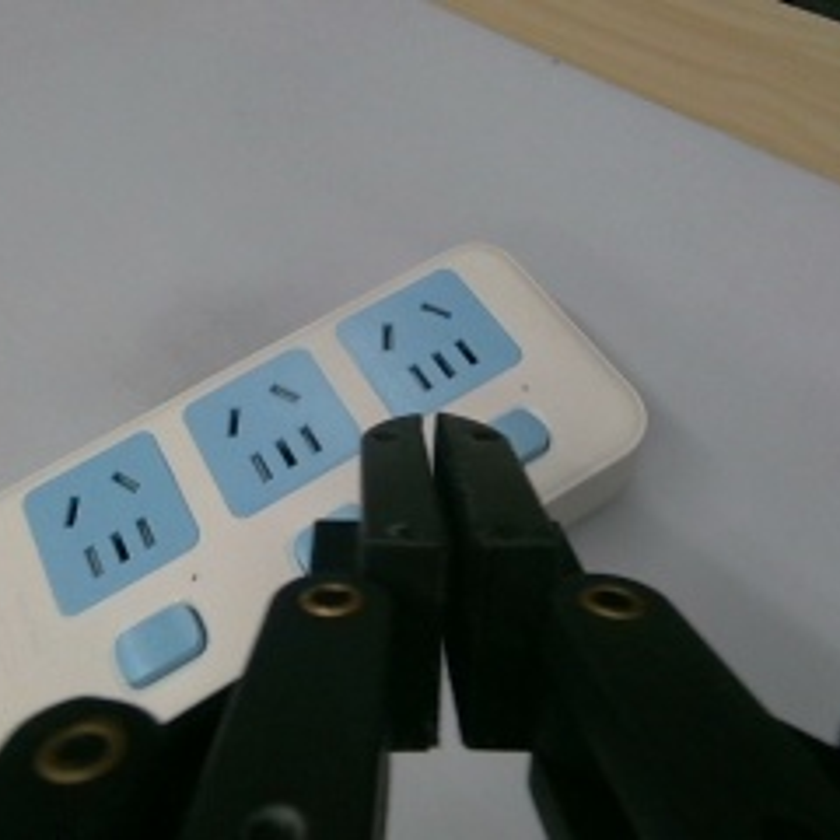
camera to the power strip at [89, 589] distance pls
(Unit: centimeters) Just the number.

16.3

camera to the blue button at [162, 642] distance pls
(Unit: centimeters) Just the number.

15.4

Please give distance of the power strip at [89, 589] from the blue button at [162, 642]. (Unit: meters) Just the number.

0.022

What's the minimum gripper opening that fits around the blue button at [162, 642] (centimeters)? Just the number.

1.2

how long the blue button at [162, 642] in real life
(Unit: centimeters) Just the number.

1.7

